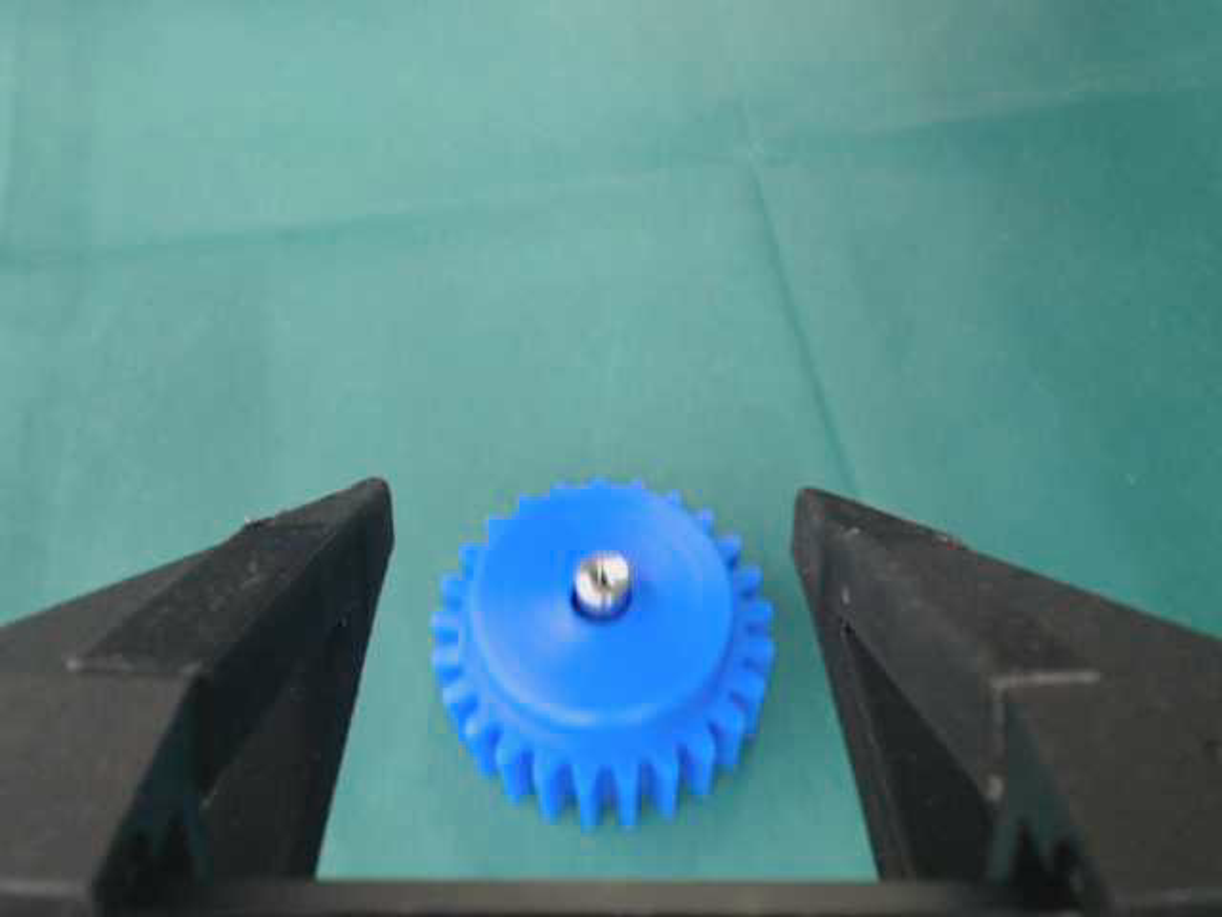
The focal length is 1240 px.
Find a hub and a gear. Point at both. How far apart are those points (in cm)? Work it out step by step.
Hub: at (602, 579), depth ≈ 26.9 cm
Gear: at (602, 669), depth ≈ 26.4 cm
Difference in the image plane ≈ 1.9 cm
Depth difference = 26.9 - 26.4 = 0.5 cm
Distance = √(difference in the image plane² + depth difference²) = √(1.9² + 0.5²) = 2.0 cm
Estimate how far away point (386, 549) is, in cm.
15.2
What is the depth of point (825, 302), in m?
0.369
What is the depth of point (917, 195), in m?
0.390
